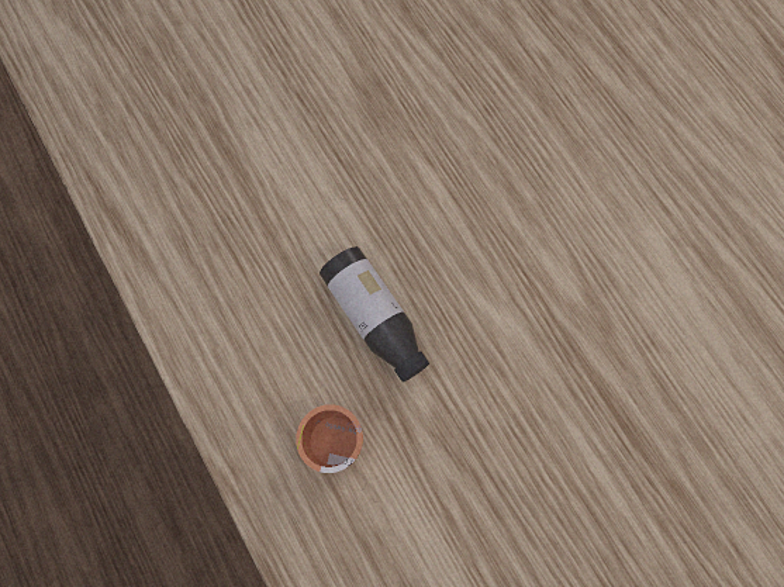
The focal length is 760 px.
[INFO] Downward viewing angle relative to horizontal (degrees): 76
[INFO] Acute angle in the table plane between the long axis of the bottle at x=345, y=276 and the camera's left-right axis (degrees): 56
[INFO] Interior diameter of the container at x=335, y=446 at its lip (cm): 4.8
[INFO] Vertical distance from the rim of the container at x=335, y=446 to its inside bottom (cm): 3.7
